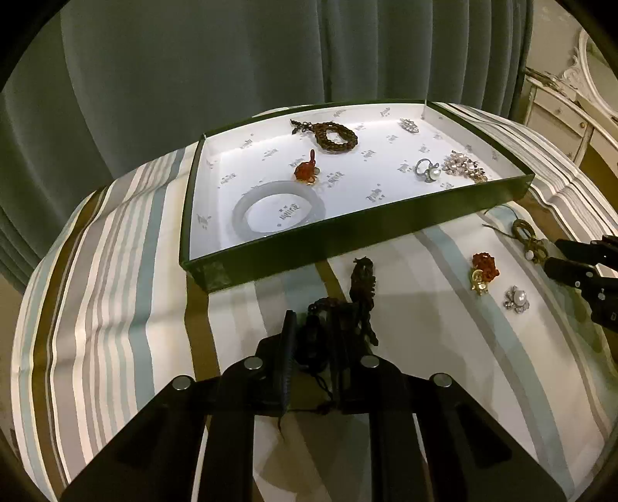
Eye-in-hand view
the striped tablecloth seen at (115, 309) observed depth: 138 millimetres.
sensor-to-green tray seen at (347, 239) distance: 143 millimetres.
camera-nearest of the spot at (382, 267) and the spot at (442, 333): The spot at (442, 333).
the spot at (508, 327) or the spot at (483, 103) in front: The spot at (508, 327).
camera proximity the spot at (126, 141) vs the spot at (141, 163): The spot at (126, 141).
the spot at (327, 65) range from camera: 488 millimetres.
